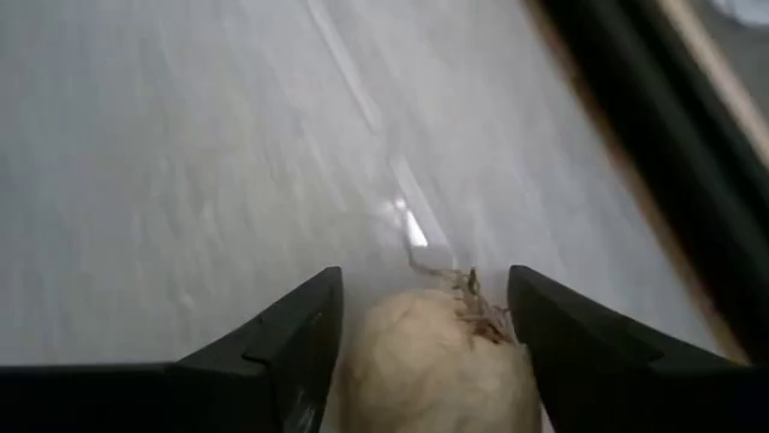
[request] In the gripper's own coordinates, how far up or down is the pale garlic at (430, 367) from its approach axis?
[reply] down: 5 millimeters
